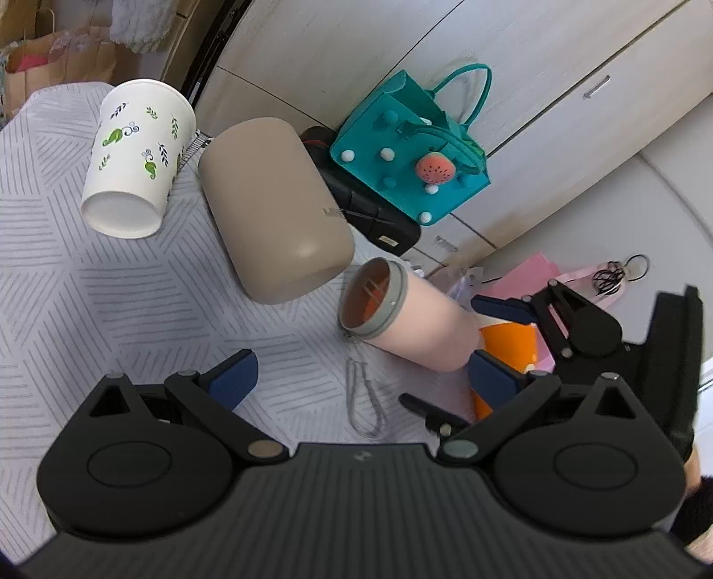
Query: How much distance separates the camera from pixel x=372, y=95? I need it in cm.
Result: The camera is 56.8 cm from pixel x=372, y=95.
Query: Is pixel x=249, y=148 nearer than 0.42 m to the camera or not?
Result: Yes.
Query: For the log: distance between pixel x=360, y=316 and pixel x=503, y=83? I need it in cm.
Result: Roughly 71.9 cm in a straight line.
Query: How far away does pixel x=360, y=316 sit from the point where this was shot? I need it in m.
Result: Around 0.234 m.
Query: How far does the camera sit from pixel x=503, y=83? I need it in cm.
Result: Its depth is about 64.4 cm.
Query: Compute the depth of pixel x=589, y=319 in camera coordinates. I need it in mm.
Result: Close to 188 mm.
